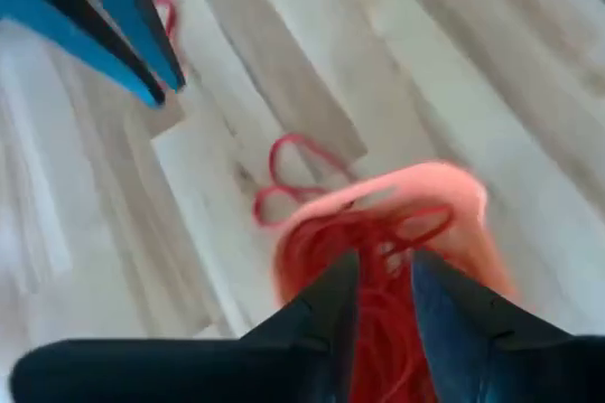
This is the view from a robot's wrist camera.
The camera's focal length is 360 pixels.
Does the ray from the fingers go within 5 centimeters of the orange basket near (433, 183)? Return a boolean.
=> true
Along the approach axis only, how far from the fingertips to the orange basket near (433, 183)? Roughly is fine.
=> About 12 centimeters, forward only.
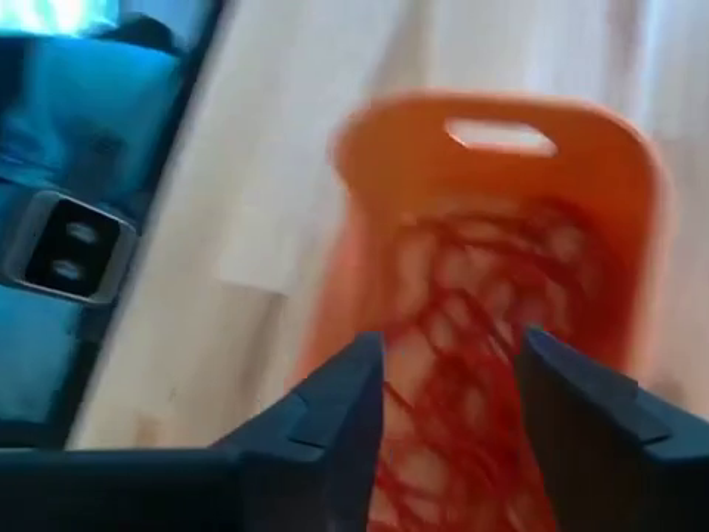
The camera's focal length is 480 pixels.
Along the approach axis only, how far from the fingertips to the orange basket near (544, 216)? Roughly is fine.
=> About 9 centimeters, forward only.
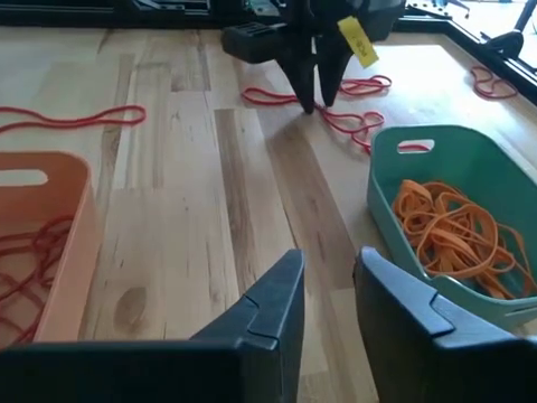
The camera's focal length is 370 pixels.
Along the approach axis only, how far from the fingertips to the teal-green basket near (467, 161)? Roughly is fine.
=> About 20 centimeters, forward only.
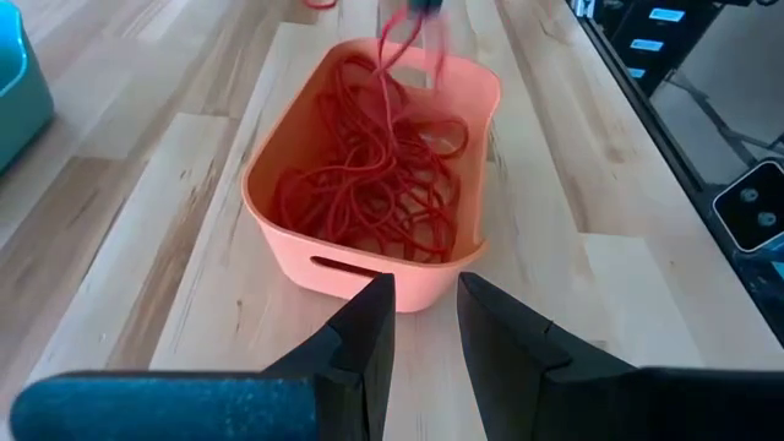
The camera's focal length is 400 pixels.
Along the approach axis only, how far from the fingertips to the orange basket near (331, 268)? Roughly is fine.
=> About 5 centimeters, forward only.
